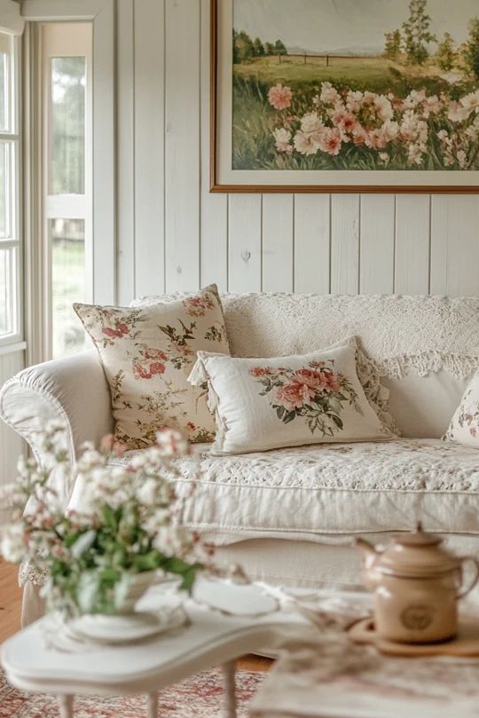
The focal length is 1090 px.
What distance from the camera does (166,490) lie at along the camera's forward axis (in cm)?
182

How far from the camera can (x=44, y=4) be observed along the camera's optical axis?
13.1ft

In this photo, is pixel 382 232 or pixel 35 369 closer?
pixel 35 369

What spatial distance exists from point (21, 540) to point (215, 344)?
180 cm

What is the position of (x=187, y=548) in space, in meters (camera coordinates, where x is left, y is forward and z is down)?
(0.08, 1.75, 0.30)

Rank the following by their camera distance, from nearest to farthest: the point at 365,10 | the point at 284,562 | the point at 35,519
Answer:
the point at 35,519 < the point at 284,562 < the point at 365,10

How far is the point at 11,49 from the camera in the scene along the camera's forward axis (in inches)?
160

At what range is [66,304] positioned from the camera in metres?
4.28

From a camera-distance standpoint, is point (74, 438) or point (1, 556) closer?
point (74, 438)

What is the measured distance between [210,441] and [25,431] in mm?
567

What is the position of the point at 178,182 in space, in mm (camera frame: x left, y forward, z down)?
(224, 4013, -652)

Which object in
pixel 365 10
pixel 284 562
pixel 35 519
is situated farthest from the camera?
pixel 365 10

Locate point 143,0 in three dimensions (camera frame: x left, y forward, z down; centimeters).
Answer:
(35, 396, -131)

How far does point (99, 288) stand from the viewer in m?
4.12

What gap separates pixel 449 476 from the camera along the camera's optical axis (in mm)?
2861

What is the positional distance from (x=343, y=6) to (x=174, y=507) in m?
1.91

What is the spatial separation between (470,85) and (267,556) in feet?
6.04

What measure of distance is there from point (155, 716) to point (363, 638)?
0.49 metres

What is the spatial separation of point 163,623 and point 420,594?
42 cm

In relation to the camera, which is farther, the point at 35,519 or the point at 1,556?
the point at 1,556

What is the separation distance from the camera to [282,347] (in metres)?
3.60

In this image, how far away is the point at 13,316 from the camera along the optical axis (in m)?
4.17

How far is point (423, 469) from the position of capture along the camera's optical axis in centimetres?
290
